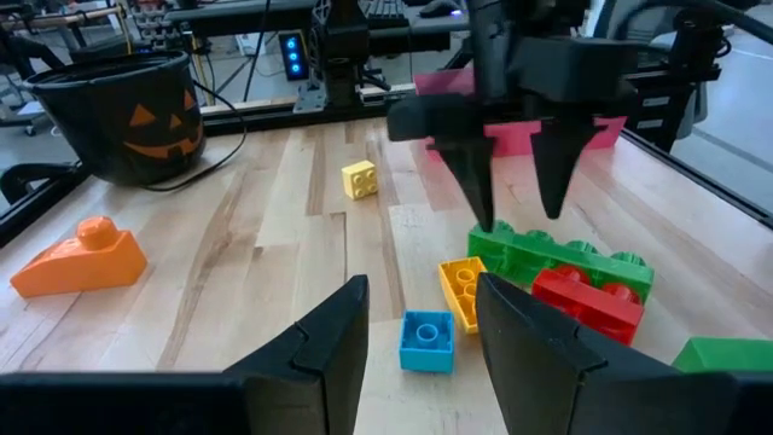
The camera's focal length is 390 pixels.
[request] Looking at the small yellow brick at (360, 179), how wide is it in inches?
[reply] 1.4 inches.
